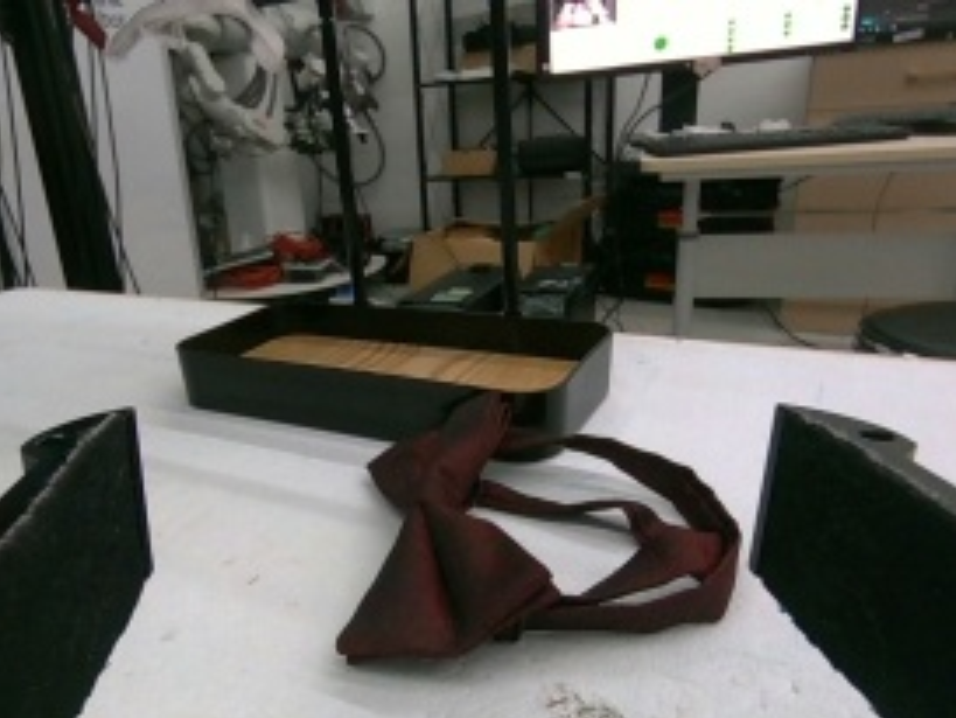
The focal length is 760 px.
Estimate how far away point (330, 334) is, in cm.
43.5
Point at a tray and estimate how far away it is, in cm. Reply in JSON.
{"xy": [302, 373], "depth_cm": 33.4}
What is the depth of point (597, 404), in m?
0.33
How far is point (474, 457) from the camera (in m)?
0.25
